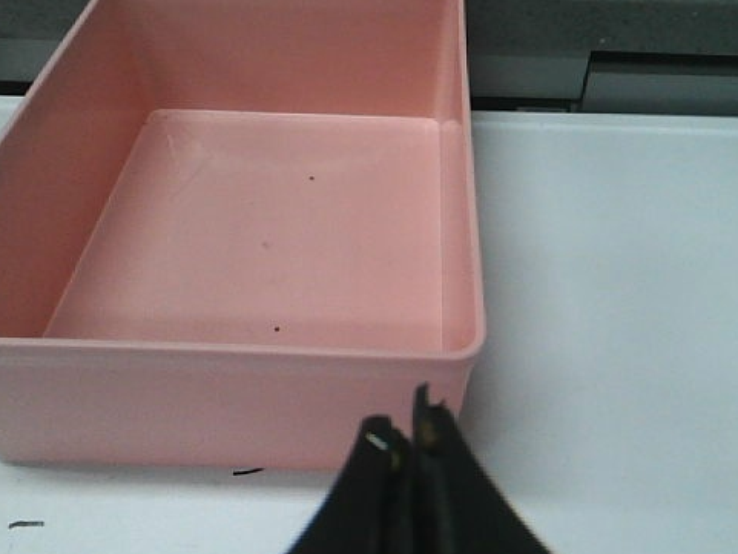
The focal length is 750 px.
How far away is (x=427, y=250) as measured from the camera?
0.472m

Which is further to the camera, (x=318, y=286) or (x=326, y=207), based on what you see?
(x=326, y=207)

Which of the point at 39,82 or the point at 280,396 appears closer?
the point at 280,396

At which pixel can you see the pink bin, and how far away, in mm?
[186, 369], 301 mm

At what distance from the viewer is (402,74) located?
54.6 centimetres

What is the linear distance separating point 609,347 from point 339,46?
0.280 meters

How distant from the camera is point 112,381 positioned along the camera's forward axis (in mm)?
311

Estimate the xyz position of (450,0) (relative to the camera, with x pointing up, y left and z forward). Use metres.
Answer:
(0.185, -0.055, 0.503)

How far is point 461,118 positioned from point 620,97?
23.4cm

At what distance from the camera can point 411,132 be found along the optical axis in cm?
56.0

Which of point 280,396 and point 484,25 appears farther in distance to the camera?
point 484,25

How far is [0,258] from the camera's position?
0.382m

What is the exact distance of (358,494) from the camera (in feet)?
0.289

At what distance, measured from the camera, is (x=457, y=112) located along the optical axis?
16.98 inches

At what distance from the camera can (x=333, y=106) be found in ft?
1.867

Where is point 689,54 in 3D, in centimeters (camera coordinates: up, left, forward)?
(16.5, -23.9, 55.5)

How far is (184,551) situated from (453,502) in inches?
11.44
